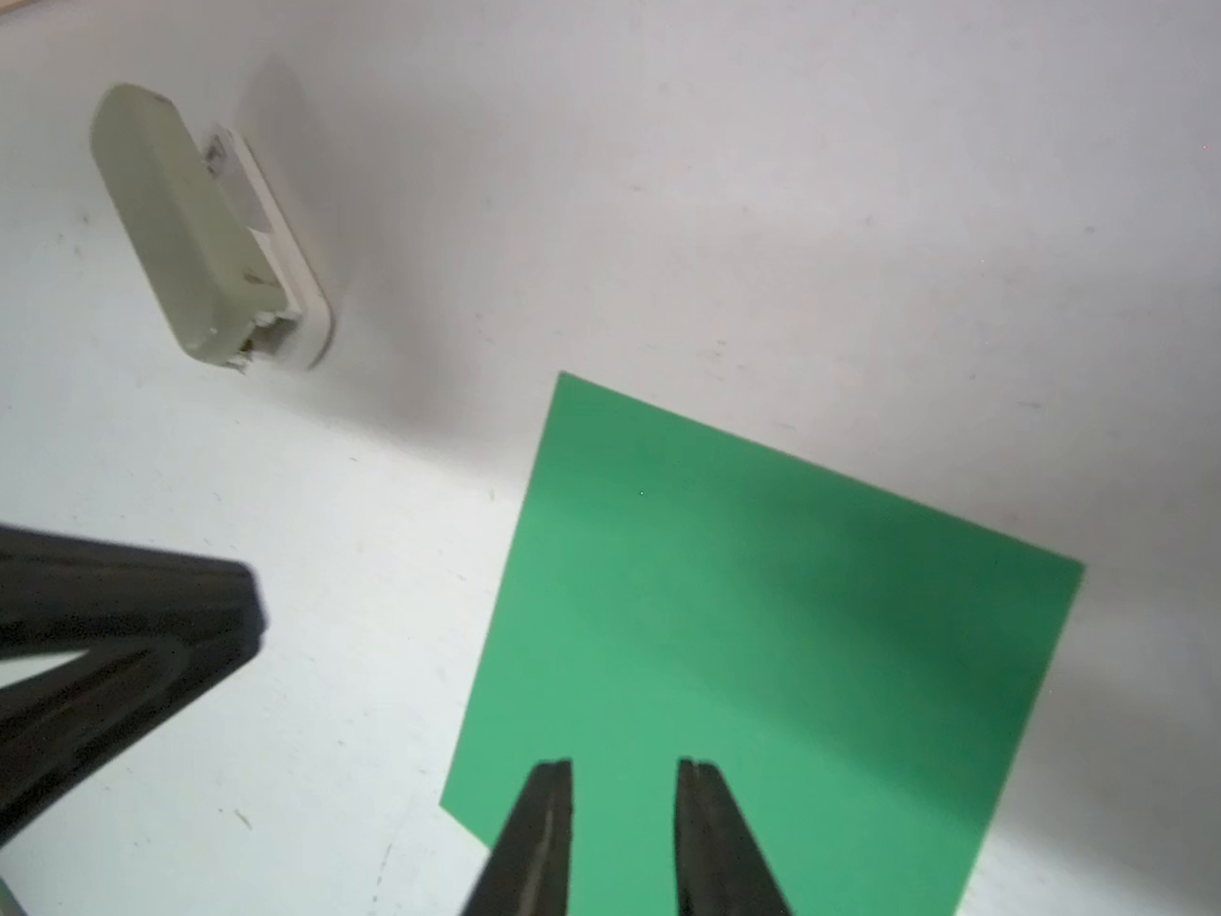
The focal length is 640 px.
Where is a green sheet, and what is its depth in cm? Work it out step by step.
Location: (747, 614)
Edge pixels: (487, 640), (987, 824)
Apparent size = √((987 − 487)² + (824 − 640)²) = 533 px
True size ≈ 11.6 cm
Depth = focal length × true size / apparent size = 640 × 11.6 / 533 = 13.9 cm
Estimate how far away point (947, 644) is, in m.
0.120
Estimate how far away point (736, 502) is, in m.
0.141
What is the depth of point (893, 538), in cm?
12.6
